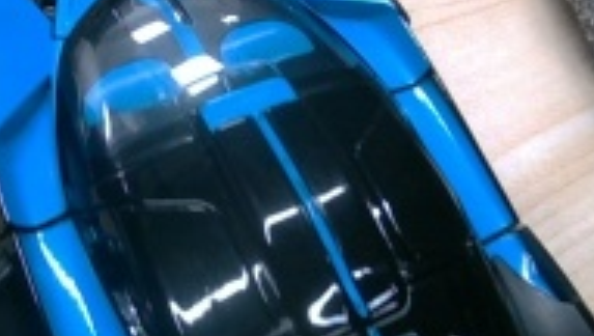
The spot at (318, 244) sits 6.7 cm from the camera.
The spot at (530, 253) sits 8.0 cm from the camera.
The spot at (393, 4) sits 10.4 cm from the camera.
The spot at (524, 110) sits 12.9 cm from the camera.
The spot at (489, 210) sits 8.3 cm from the camera.
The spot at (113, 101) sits 7.6 cm from the camera.
